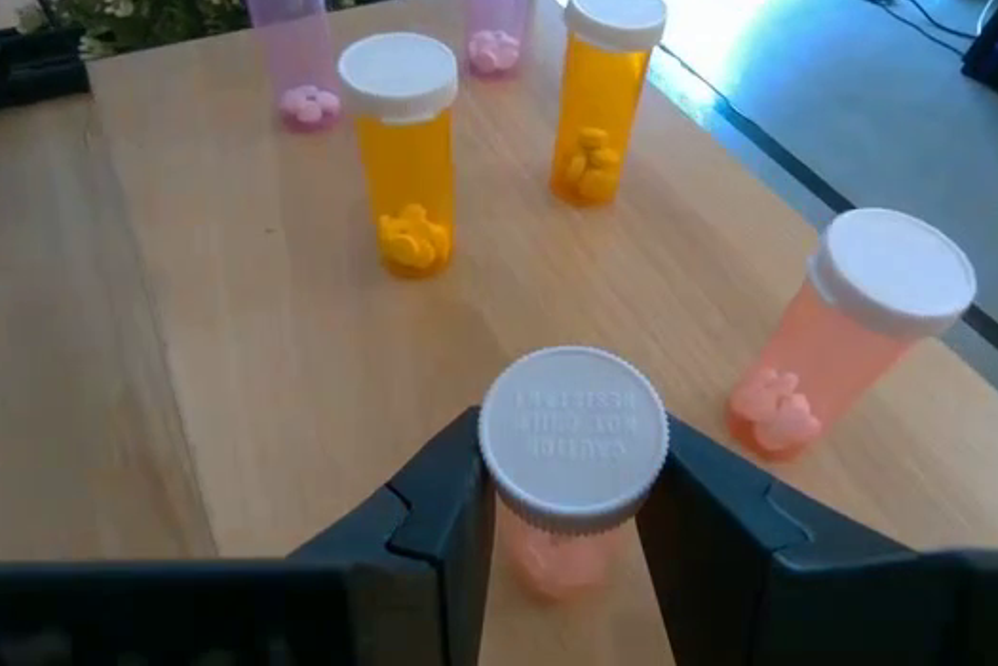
Q1. A caption banner slides in from one edge of the photo. From which edge, bottom or top, must it come to cover the white cap seen at (571, 429) before the pink medicine bottle seen at (884, 295)?
A1. bottom

Q2. Using pixel coordinates with the origin at the top-left corner, does the pink medicine bottle seen at (884, 295) have a smaller x value than the white cap seen at (571, 429)?
A2. no

Q3. If the white cap seen at (571, 429) and the pink white-capped bottle seen at (289, 18) got mixed up and traded places, where would the white cap seen at (571, 429) sit relative to the pink white-capped bottle seen at (289, 18) afterward, left or right?
A3. left

Q4. Assuming identical actual sizes, which would cover fewer pixels: the pink white-capped bottle seen at (289, 18) or the pink medicine bottle seen at (884, 295)?
A4. the pink white-capped bottle

Q5. Would a leftward swipe starting at the pink medicine bottle seen at (884, 295), as seen by the camera, head toward the pink white-capped bottle seen at (289, 18)?
A5. yes

Q6. Suppose the pink white-capped bottle seen at (289, 18) and the white cap seen at (571, 429) were shifted, keeping their distances from the camera, so it looked straight through both. Which would be at the back, the pink white-capped bottle seen at (289, 18) or the white cap seen at (571, 429)?
A6. the pink white-capped bottle

